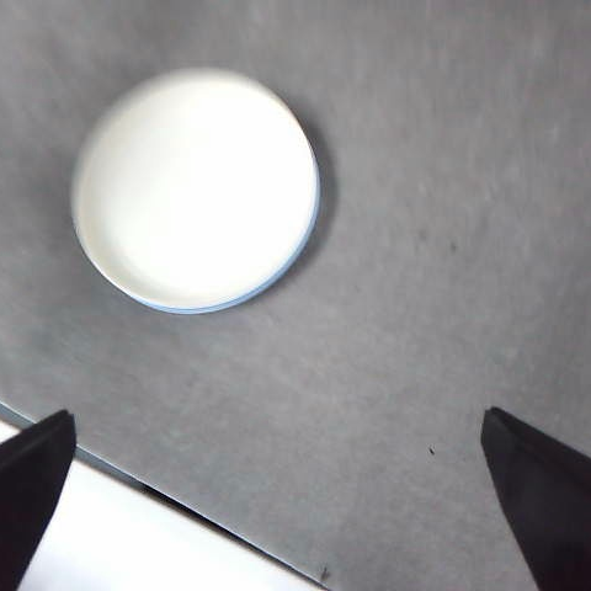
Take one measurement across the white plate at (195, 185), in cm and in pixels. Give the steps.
Physical size ≈ 20.8 cm
Edges: (108, 280), (284, 103)
Size in pixels = √((284 - 108)² + (280 - 103)²) = 250 px
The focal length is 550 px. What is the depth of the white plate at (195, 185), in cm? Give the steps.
Depth = focal length · physical size / size in pixels = 550 · 20.8 / 250 = 45.8 cm
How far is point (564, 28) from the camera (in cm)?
45.9
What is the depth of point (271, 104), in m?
0.47
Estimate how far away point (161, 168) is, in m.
0.50
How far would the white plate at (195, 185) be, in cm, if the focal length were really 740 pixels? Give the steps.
Depth = focal length · physical size / size in pixels = 740 · 20.8 / 250 = 61.6 cm
